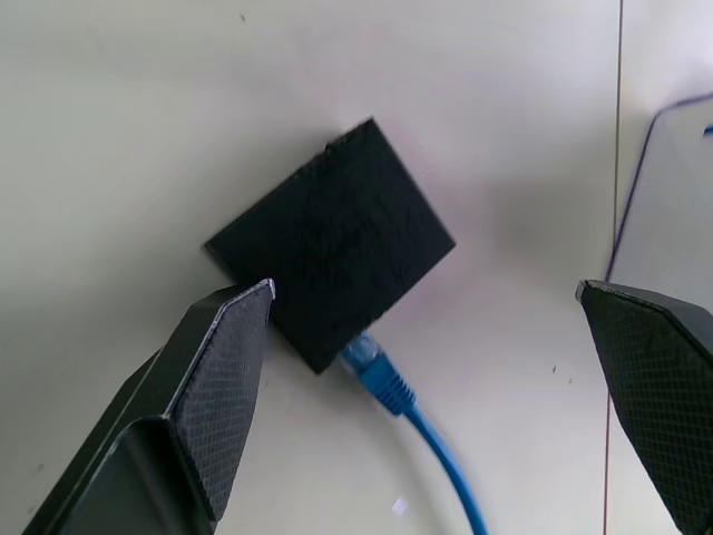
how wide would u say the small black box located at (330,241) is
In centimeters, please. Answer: 4.6 centimeters
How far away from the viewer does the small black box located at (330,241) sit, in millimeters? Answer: 107 millimeters
